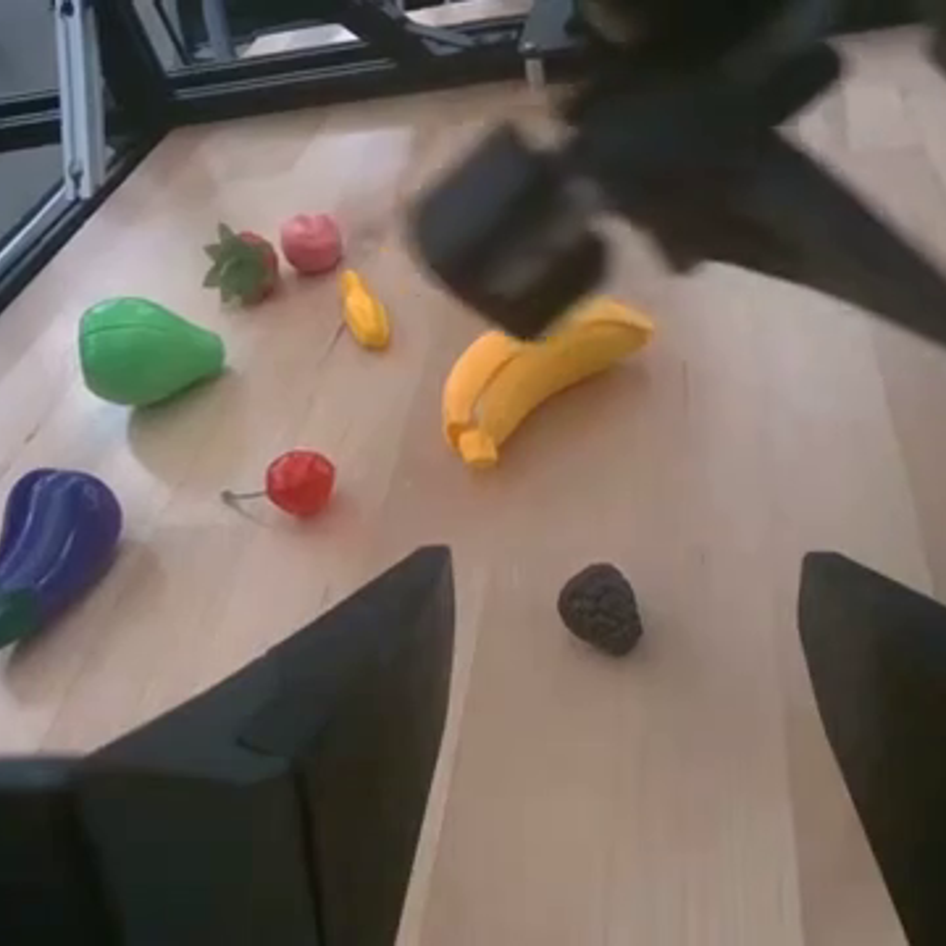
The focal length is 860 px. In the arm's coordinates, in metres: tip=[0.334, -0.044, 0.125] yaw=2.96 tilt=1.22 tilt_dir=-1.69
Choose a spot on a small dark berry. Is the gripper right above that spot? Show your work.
Small dark berry: pixel (595, 600)
Spot straight below the gripper: below the image
Error right in the image ≈ -0.013 m
Error up in the image ≈ 0.098 m
Image right, in the arm's axes = (cos(yaw), sin(yaw)) = (cos(2.96), sin(2.96)) = (-0.984, 0.181)
Image up, in the arm's axes = (-sin(yaw), cos(yaw)) = (-0.181, -0.984)
Move = error right × image right + error up × image up = -0.013 × (-0.984, 0.181) + 0.098 × (-0.181, -0.984) = (-0.005, -0.099) m
Goal = tip + move = (0.334, -0.044) + (-0.005, -0.099) = (0.329, -0.143) m
Length of the move = √((-0.005)² + (-0.099)²) = 0.099 m
Lined up (within 0.02 m)? 0.099 ≥ 0.02, so no
